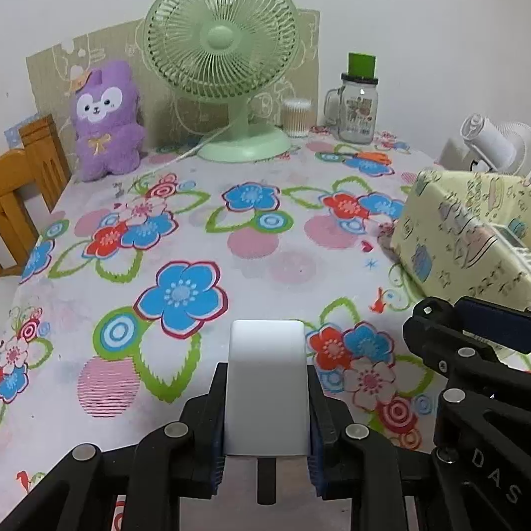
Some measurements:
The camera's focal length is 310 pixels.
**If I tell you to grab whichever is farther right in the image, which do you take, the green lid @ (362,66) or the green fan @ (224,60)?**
the green lid

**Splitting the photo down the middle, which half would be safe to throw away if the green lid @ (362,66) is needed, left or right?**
left

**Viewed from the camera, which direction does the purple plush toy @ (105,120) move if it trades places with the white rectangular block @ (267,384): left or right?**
right

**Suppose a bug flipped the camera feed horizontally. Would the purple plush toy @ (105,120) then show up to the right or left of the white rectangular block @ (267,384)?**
right

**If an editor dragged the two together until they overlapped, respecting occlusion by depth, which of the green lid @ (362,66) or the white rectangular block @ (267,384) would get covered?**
the green lid

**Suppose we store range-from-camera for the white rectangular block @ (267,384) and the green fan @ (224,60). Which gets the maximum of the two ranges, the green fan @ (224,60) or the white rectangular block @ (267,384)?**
the green fan

